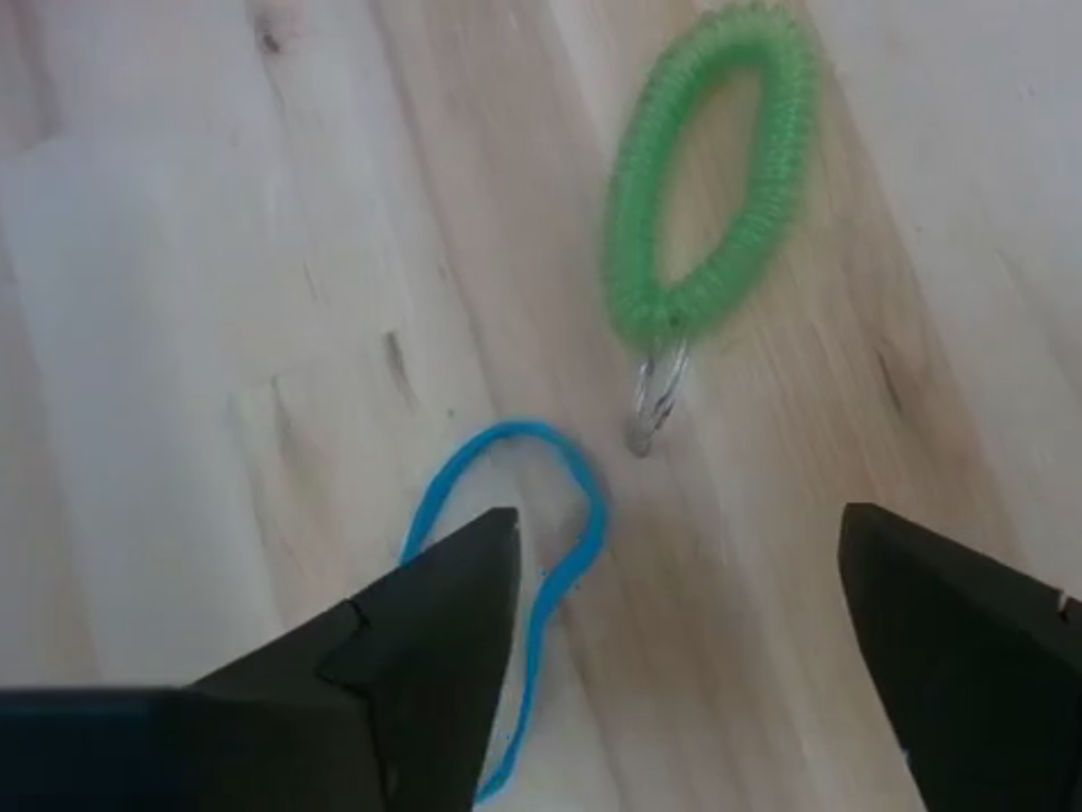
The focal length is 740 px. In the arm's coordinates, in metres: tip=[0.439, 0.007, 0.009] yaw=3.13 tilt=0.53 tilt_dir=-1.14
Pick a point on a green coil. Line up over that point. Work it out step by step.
Green coil: pixel (746, 37)
Spot straight below the gripper: (708, 532)
Offset right in the image ≈ 0.009 m
Offset up in the image ≈ 0.088 m
Image right, in the arm's axes = (cos(yaw), sin(yaw)) = (cos(3.13), sin(3.13)) = (-1.000, 0.012)
Image up, in the arm's axes = (-sin(yaw), cos(yaw)) = (-0.012, -1.000)
Move = offset right * image right + offset up * image up = 0.009 * (-1.000, 0.012) + 0.088 * (-0.012, -1.000) = (-0.010, -0.088) m
Goal = tip + move = (0.439, 0.007) + (-0.010, -0.088) = (0.429, -0.081) m
Length of the move = sqrt((-0.010)^2 + (-0.088)^2) = 0.089 m
Lined up before moving (within 0.02 m)? 0.089 >= 0.02, so no
